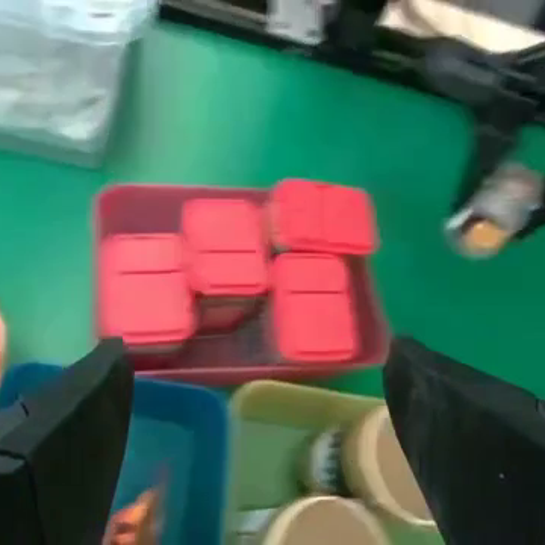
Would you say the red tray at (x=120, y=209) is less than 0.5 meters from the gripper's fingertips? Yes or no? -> Yes
